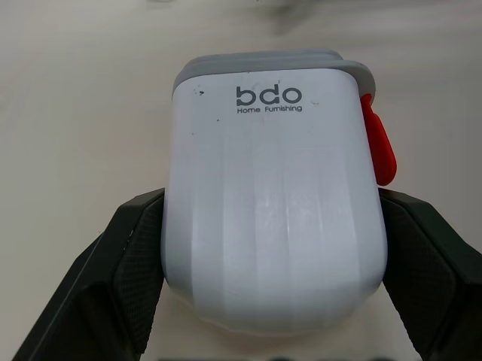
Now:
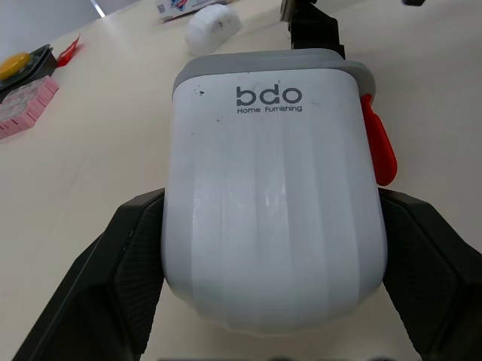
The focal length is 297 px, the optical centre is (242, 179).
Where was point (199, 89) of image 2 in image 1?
moved
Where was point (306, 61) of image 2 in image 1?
moved
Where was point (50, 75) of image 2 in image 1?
out of view
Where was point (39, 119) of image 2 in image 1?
out of view
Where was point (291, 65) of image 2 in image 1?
moved
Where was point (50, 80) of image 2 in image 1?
out of view
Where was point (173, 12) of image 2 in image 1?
out of view
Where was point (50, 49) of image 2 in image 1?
out of view
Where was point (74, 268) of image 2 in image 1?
on the gripper
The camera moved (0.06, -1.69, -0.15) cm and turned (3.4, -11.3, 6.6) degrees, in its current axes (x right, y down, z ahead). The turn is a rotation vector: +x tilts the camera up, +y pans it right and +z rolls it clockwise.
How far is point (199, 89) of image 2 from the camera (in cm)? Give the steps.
Match in image 1: it moved, so can't triangulate
Depth by eye ≈ 9.5 cm
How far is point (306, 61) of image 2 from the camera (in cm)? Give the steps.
Match in image 1: it moved, so can't triangulate
Depth by eye ≈ 9.6 cm
